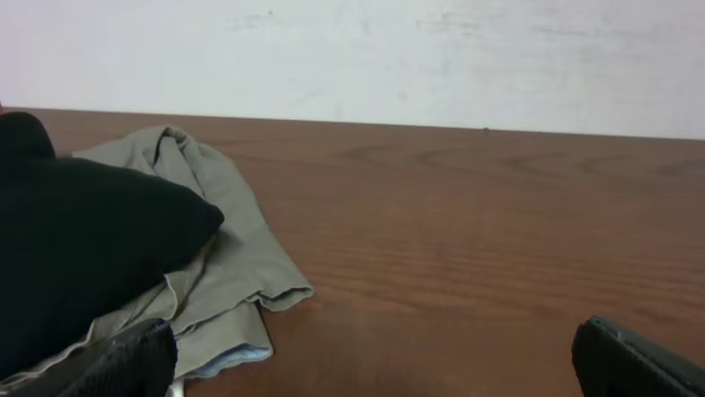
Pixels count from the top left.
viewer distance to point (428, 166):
51.1 centimeters
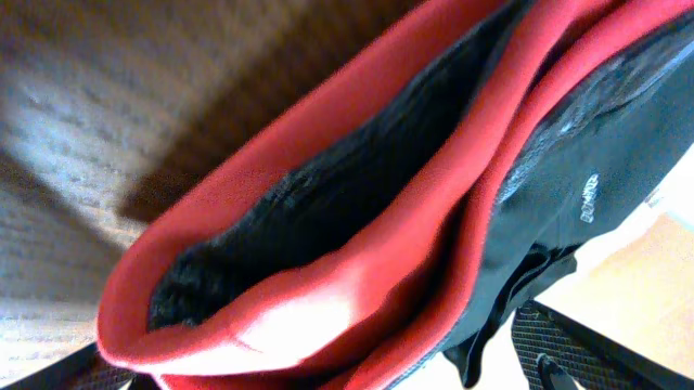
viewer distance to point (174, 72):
5.1 centimeters
